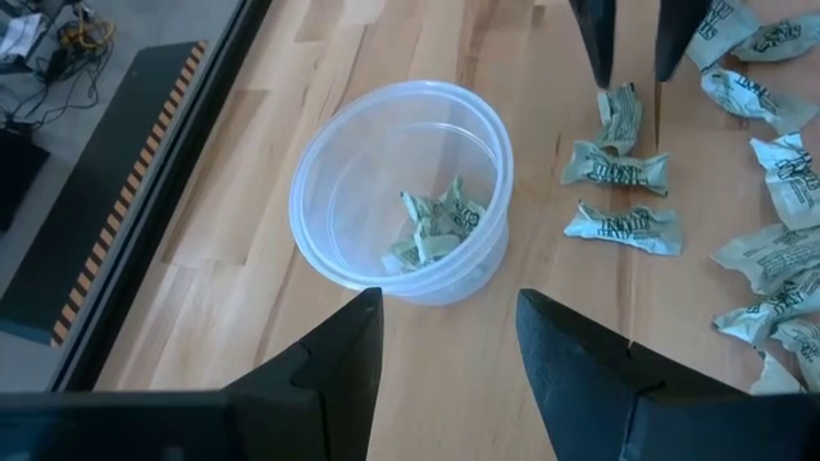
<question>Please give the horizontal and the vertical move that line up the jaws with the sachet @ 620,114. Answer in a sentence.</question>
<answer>For the TCP to aim directly at the sachet @ 620,114, the required in-plane correction is 110 mm right and 39 mm up.</answer>
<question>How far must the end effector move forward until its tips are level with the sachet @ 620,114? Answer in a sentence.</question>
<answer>Ignoring sideways offset, the sachet @ 620,114 is ahead of the fingertips along the gripper's pointing direction by 155 mm.</answer>
